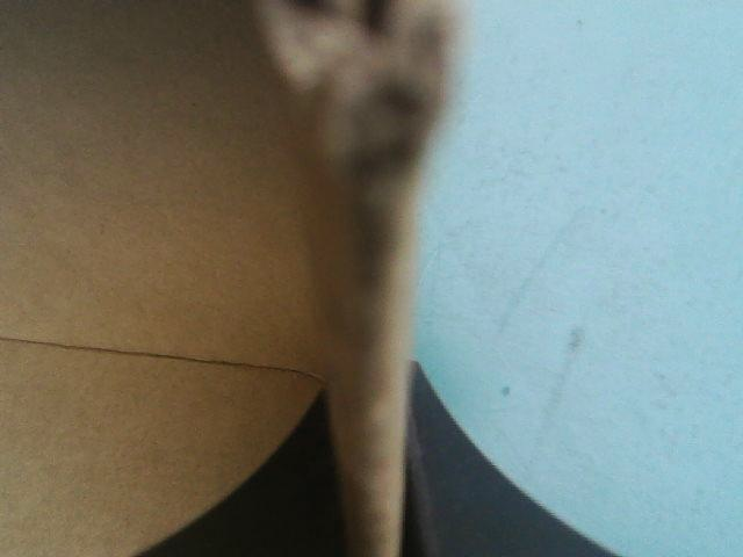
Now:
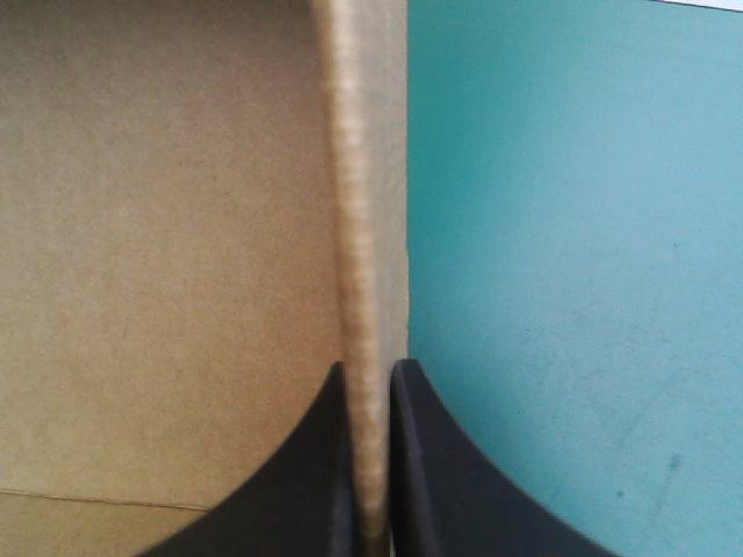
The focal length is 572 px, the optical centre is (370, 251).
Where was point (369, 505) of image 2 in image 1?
moved
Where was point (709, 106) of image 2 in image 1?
out of view
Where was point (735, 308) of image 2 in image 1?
[654, 115]
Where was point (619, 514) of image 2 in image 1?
[505, 419]
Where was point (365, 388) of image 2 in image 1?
moved
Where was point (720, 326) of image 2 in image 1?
[634, 143]
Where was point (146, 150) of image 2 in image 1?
out of view
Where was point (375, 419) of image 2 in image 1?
moved
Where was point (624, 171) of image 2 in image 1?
out of view
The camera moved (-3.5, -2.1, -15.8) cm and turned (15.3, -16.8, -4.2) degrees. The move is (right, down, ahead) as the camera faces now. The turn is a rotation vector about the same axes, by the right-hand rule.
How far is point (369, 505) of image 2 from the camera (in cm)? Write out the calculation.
Same point in image 1: it moved, so can't triangulate
Estimated depth ≈ 9.3 cm
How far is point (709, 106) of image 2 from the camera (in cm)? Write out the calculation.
Same point in image 1: out of view, so can't triangulate
Estimated depth ≈ 43.9 cm
